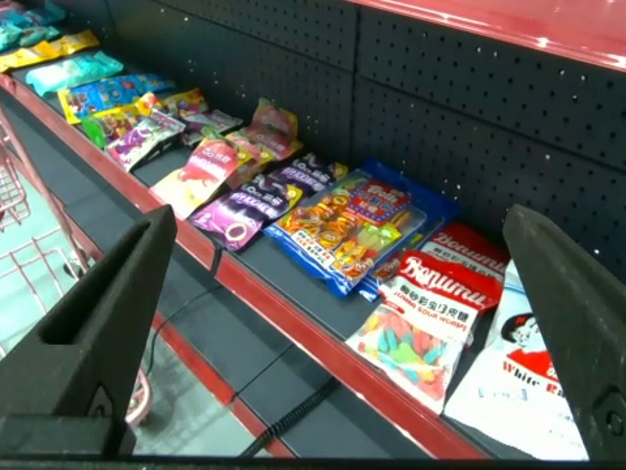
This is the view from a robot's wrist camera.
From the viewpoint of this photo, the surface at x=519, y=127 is fifty-five centimetres away.
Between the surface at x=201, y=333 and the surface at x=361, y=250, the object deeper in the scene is the surface at x=201, y=333.
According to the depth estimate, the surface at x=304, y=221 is sixty-three centimetres from the camera.
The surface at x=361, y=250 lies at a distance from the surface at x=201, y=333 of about fifty-seven centimetres.
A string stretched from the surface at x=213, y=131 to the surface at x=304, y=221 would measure thirty-six centimetres.
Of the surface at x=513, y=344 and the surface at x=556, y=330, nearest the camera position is the surface at x=556, y=330.
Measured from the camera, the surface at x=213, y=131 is eighty-seven centimetres away.
